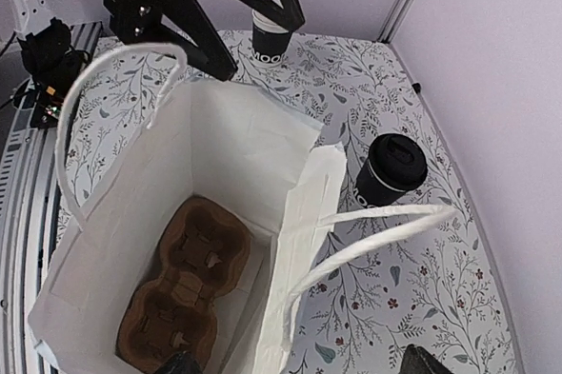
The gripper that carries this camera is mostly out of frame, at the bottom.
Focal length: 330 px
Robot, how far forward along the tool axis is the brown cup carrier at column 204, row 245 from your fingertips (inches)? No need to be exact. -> 11in
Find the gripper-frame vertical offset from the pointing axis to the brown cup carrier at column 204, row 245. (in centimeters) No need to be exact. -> down 13cm
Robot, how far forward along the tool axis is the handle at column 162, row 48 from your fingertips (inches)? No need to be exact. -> 5in
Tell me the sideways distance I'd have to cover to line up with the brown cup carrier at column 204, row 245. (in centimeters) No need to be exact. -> left 11cm
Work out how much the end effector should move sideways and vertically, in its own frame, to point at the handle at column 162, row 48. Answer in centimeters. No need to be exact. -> left 7cm; up 10cm
